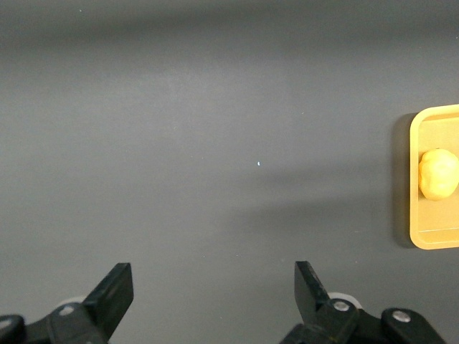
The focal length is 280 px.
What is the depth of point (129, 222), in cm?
56.4
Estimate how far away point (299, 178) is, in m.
0.535
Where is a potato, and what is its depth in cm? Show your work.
Pixel: (437, 174)
Endpoints: (438, 149), (438, 199)
Size in pixels = 199 − 149 = 50 px
Actual size ≈ 8.8 cm
Distance from the camera = focal length × actual size ÷ size in pixels = 280 × 8.8 ÷ 50 = 49.3 cm
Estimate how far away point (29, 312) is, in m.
0.611
